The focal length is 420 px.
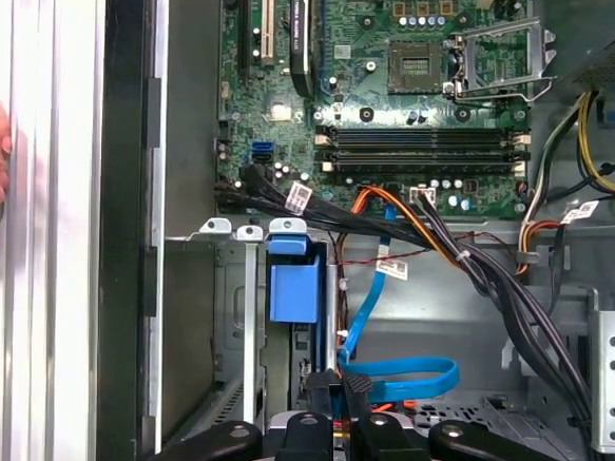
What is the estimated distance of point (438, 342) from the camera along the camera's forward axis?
34.2 cm

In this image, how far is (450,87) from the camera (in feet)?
1.07

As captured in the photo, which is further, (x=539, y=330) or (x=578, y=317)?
(x=578, y=317)

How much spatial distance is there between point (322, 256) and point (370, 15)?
0.764 ft

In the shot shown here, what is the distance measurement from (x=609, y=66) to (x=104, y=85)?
298mm

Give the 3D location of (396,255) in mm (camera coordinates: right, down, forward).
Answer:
(60, 17, 284)

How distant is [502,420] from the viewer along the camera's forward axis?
11.46 inches

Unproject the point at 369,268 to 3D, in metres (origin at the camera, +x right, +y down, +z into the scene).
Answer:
(0.052, 0.032, 0.349)

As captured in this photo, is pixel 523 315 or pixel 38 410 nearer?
pixel 523 315

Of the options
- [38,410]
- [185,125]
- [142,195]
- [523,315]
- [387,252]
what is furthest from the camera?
[38,410]

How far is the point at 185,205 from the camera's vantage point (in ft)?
0.85

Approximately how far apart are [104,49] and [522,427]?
0.34 m

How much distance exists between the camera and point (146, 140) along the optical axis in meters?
0.19

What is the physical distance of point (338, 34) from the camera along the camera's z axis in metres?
0.34

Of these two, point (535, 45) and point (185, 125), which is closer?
point (185, 125)

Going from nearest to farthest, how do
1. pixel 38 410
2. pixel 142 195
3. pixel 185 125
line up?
pixel 142 195 < pixel 185 125 < pixel 38 410

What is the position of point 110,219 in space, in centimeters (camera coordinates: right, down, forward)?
(-8.7, -0.5, 18.4)

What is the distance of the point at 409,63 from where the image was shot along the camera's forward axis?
33.2 centimetres

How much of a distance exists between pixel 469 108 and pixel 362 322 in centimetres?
18.8

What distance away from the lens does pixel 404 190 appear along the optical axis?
0.32 meters

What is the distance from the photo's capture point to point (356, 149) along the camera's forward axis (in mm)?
331

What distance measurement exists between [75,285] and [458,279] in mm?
332

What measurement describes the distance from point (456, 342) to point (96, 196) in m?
0.34
